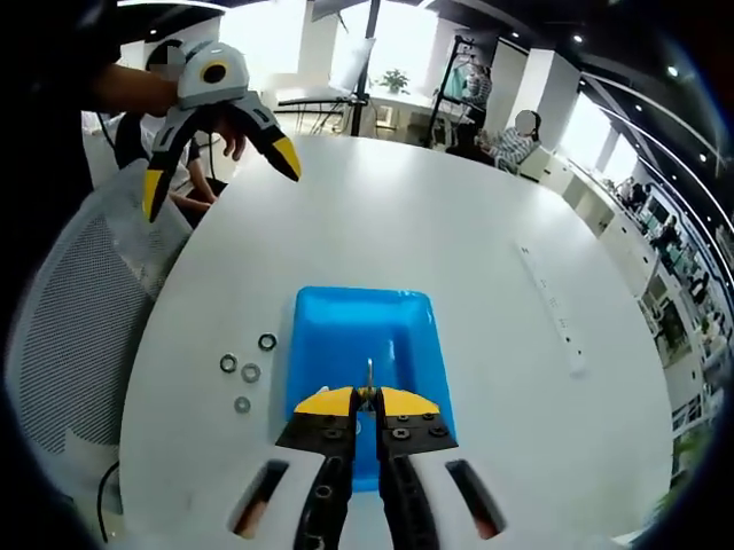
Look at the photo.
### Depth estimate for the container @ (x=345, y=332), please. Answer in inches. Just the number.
9.6

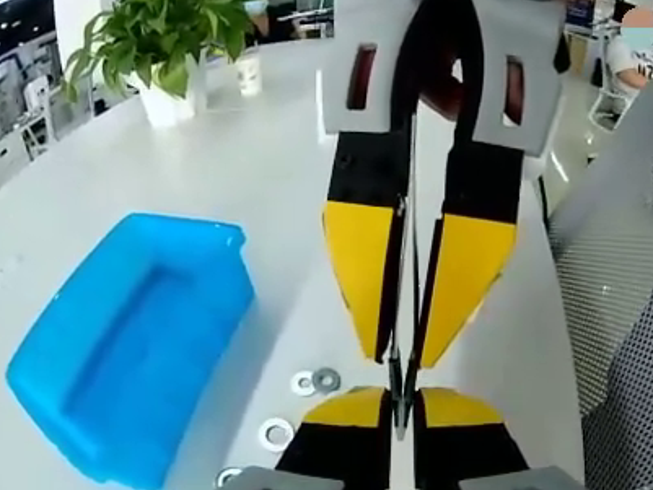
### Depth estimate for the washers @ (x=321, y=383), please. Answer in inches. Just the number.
7.1

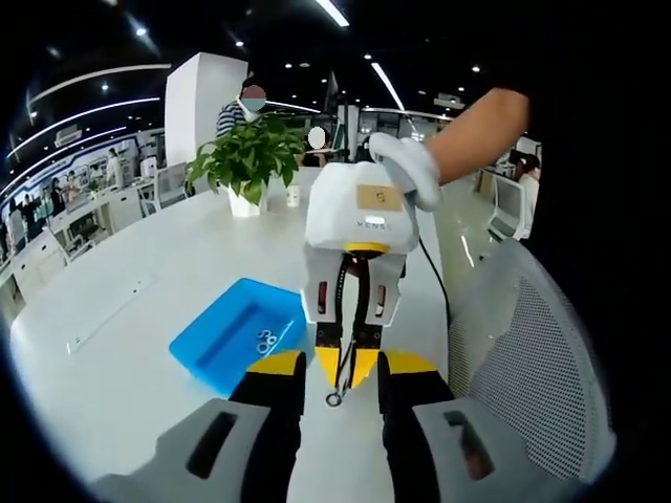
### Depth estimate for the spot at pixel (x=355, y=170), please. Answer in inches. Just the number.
4.8

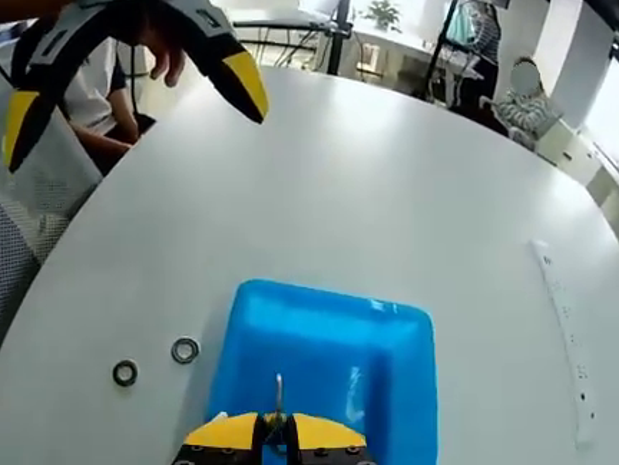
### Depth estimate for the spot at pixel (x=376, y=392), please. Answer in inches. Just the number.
7.3

